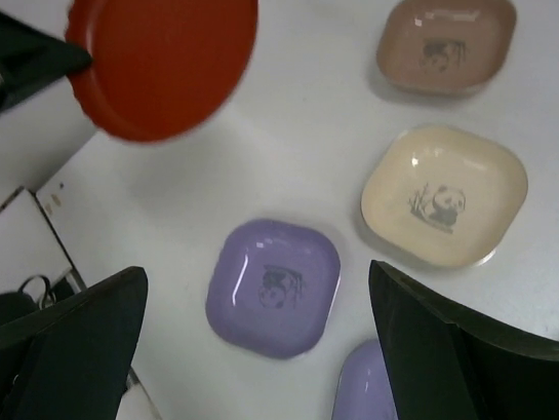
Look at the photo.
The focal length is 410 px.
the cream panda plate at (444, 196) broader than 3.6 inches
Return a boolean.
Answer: true
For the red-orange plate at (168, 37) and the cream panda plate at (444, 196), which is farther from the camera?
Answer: the cream panda plate
